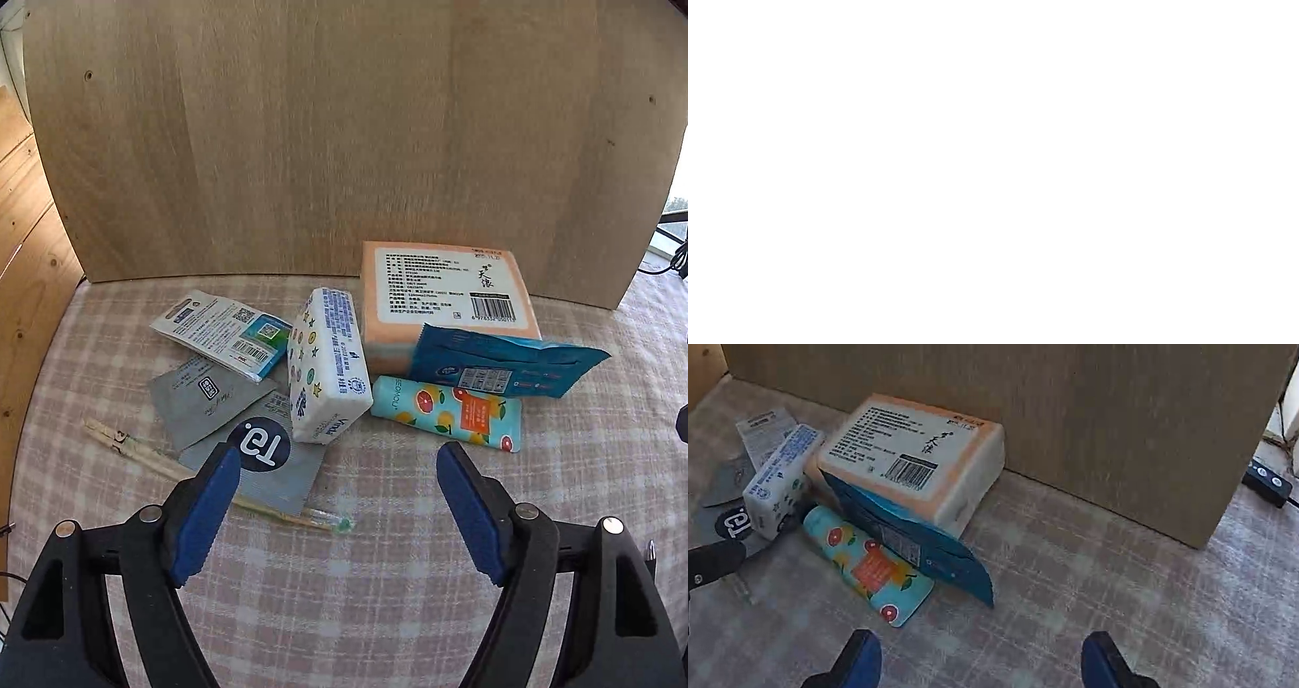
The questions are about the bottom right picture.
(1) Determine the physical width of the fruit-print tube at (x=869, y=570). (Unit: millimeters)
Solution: I'd say 32 mm.
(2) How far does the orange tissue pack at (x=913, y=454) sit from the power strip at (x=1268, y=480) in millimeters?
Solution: I'd say 251 mm.
